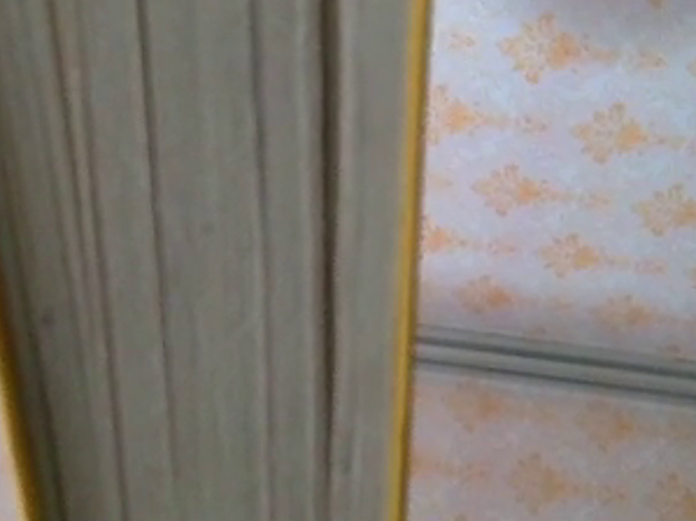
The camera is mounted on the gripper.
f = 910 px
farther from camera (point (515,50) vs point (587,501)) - point (587,501)
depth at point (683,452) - 86.2 cm
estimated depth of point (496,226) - 78.0 cm
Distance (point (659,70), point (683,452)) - 39.6 cm
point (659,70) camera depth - 63.0 cm
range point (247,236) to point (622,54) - 62.4 cm
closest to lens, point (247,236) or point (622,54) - point (247,236)
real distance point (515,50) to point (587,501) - 42.2 cm
